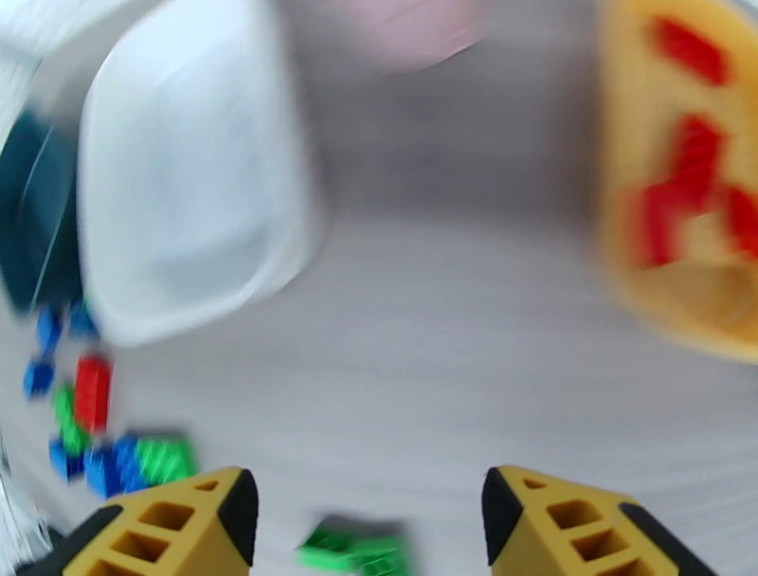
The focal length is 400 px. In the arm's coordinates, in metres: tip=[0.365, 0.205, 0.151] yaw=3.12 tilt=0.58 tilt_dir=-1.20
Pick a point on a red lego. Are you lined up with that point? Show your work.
Red lego: pixel (93, 370)
Spot straight below the gripper: (440, 389)
Gap right in the picture ≈ -0.281 m
Gap up in the picture ≈ -0.006 m (as if seen from straight overhead; perspective puts the point's pixel above the landing spot)
Picture right, in the arm's axes = (cos(yaw), sin(yaw)) = (cos(3.12), sin(3.12)) = (-1.000, 0.022)
Picture up, in the arm's axes = (-sin(yaw), cos(yaw)) = (-0.022, -1.000)
Move = gap right × picture right + gap up × picture up = -0.281 × (-1.000, 0.022) + (-0.006) × (-0.022, -1.000) = (0.281, 0.000) m
Target = tip + move = (0.365, 0.205) + (0.281, 0.000) = (0.646, 0.205) m
Length of the move = √(0.281² + 0.000²) = 0.281 m
Lined up (within 0.02 m)? 0.281 ≥ 0.02, so no
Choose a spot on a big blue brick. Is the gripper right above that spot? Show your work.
Big blue brick: pixel (69, 466)
Spot straight below the gripper: (440, 389)
Gap right in the picture ≈ -0.355 m
Gap up in the picture ≈ -0.116 m
Picture right, in the arm's axes = (cos(yaw), sin(yaw)) = (cos(3.12), sin(3.12)) = (-1.000, 0.022)
Picture up, in the arm's axes = (-sin(yaw), cos(yaw)) = (-0.022, -1.000)
Move = gap right × picture right + gap up × picture up = -0.355 × (-1.000, 0.022) + (-0.116) × (-0.022, -1.000) = (0.358, 0.108) m
Target = tip + move = (0.365, 0.205) + (0.358, 0.108) = (0.723, 0.313) m
Length of the move = √(0.358² + 0.108²) = 0.374 m
Lined up (within 0.02 m)? 0.374 ≥ 0.02, so no
